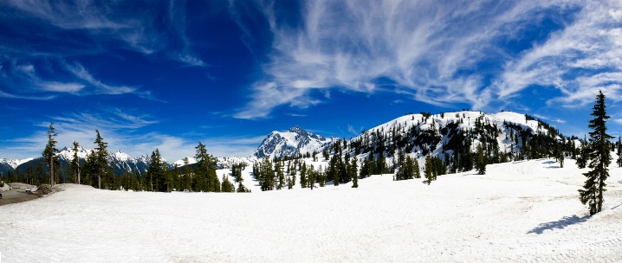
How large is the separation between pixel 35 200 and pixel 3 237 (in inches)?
1092

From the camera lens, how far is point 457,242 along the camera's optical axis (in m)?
24.3

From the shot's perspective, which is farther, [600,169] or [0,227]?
[600,169]

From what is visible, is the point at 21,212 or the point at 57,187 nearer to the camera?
the point at 21,212

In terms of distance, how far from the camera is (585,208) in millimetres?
31125

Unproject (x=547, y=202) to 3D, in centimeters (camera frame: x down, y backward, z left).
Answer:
(933, -3706, -3118)

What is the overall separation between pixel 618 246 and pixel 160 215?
127ft

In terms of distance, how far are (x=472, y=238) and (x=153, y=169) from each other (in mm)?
78944

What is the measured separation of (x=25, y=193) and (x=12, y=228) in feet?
116

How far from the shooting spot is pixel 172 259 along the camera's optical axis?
63.1 feet

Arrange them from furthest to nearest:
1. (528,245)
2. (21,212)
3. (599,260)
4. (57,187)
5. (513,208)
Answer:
(57,187) > (513,208) > (21,212) > (528,245) > (599,260)

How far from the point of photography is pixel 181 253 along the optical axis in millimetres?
20469

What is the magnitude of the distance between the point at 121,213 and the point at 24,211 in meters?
8.51

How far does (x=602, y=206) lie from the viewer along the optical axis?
30.8 m

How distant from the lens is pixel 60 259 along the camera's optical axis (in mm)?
15492

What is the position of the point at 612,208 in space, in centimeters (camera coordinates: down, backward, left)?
(737, -2697, -2902)

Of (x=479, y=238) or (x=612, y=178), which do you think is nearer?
(x=479, y=238)

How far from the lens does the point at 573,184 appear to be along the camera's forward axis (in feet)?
222

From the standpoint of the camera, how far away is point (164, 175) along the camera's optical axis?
7875cm

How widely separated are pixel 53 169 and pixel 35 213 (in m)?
43.5

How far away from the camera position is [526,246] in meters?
21.1

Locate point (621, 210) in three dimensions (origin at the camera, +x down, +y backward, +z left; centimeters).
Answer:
(716, -2534, -2805)

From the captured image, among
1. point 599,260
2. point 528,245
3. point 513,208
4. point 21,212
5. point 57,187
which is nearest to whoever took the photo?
point 599,260
